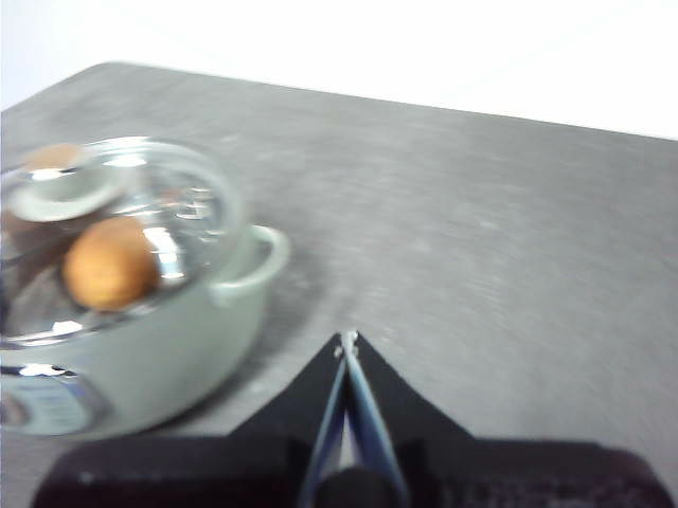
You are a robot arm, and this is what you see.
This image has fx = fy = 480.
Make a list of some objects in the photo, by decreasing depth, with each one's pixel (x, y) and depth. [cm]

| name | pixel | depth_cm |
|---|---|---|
| glass pot lid | [96, 235] | 39.3 |
| orange round fruit | [111, 266] | 38.2 |

